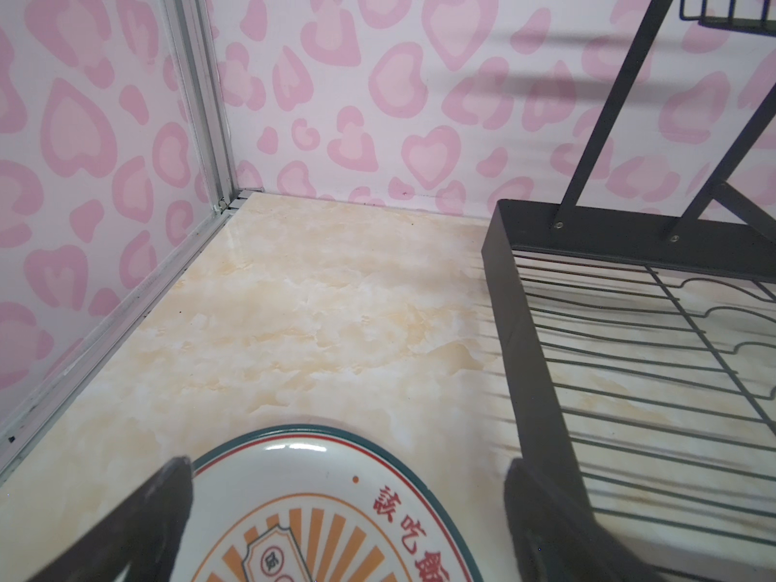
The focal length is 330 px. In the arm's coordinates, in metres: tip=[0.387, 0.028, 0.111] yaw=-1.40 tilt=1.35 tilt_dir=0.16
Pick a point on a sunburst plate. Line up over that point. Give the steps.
Sunburst plate: at (319, 504)
Where the gripper would land: (337, 570)
Error right in the image ≈ -0.010 m
Error up in the image ≈ 0.026 m
Image right, in the arm's axes = (cos(yaw), sin(yaw)) = (cos(-1.40), sin(-1.40)) = (0.170, -0.985)
Image up, in the arm's axes = (-sin(yaw), cos(yaw)) = (0.985, 0.170)
Move = error right · image right + error up · image up = -0.010 · (0.170, -0.985) + 0.026 · (0.985, 0.170) = (0.024, 0.014) m
Goal = tip + move = (0.387, 0.028) + (0.024, 0.014) = (0.411, 0.042) m
Distance to move = √(0.024² + 0.014²) = 0.028 m
Already lined up (within 0.02 m)? 0.028 ≥ 0.02, so no
